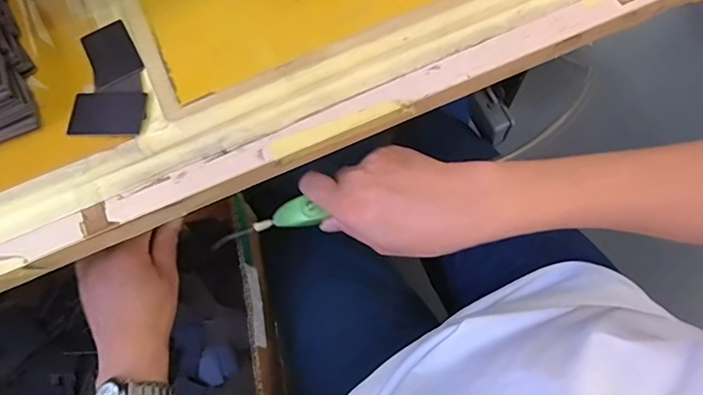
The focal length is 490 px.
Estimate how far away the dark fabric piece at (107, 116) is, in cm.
36.2
